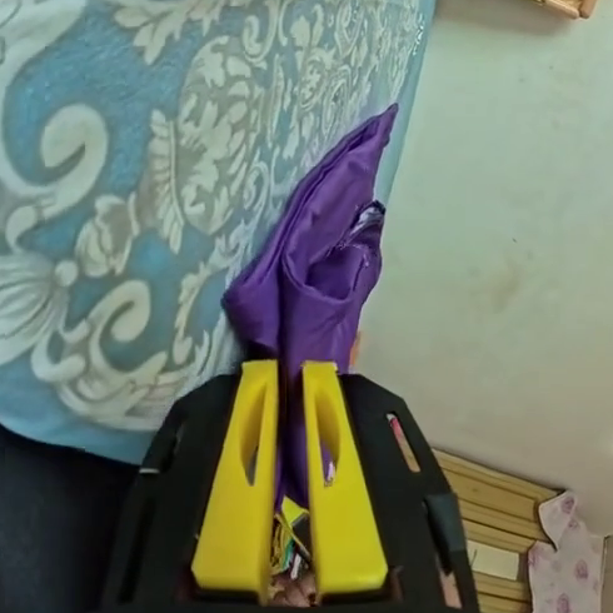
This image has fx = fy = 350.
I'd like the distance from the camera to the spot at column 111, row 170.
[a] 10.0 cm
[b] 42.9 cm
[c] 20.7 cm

[a] 10.0 cm

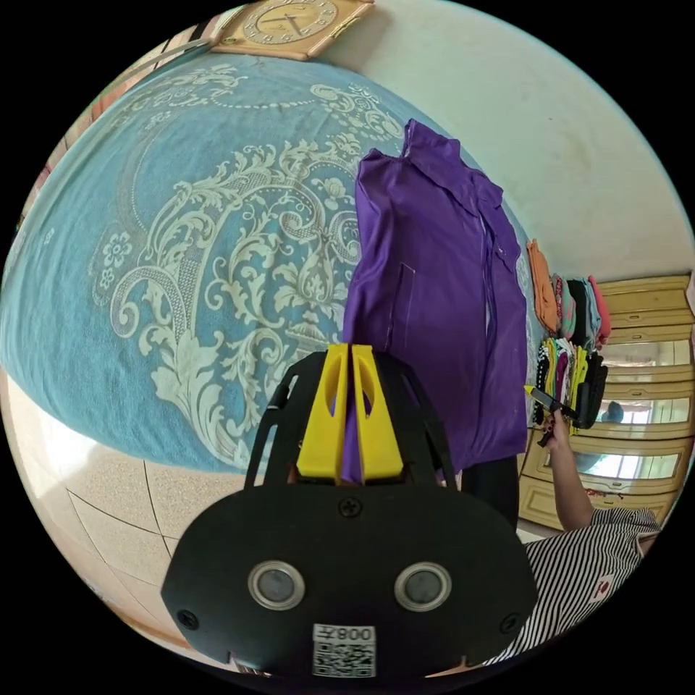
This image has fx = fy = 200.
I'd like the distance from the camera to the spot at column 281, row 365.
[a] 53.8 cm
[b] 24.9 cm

[b] 24.9 cm

